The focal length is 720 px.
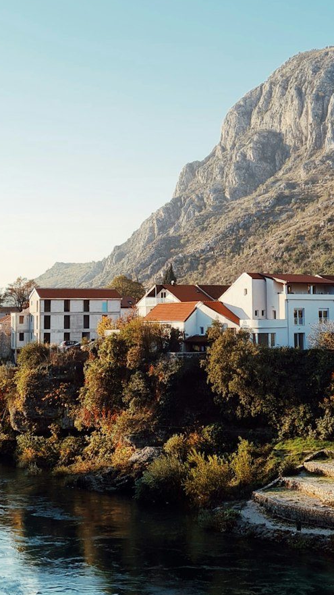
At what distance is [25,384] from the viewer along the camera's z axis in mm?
53069

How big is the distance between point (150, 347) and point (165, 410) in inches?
204

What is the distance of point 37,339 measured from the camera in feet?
233

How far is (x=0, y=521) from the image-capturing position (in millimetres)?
35377

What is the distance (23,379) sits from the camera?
53.5 meters

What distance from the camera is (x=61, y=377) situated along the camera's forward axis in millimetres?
53728

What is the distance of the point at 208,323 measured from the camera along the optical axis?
2201 inches

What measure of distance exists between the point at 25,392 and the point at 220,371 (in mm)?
15483

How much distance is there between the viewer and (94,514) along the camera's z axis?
37020 mm

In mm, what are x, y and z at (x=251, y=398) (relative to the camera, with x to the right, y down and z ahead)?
(5306, 6336, 45170)

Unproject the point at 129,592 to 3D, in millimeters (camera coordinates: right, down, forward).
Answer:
(-1257, 10167, 25841)

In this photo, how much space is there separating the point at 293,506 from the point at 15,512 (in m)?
14.1

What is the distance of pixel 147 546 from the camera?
31.2 metres

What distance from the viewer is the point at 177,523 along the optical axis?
3477cm

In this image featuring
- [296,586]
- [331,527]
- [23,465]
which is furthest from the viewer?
[23,465]

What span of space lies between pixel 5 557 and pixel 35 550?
4.66 feet

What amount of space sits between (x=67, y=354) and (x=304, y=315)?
59.0 feet

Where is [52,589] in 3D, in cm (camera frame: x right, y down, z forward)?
(-397, 1019, 2637)

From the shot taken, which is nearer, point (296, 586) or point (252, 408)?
point (296, 586)

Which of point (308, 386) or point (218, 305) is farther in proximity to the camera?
point (218, 305)

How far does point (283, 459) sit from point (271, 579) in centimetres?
1346

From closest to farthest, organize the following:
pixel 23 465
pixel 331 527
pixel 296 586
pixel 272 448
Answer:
1. pixel 296 586
2. pixel 331 527
3. pixel 272 448
4. pixel 23 465

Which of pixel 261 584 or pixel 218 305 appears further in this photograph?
pixel 218 305
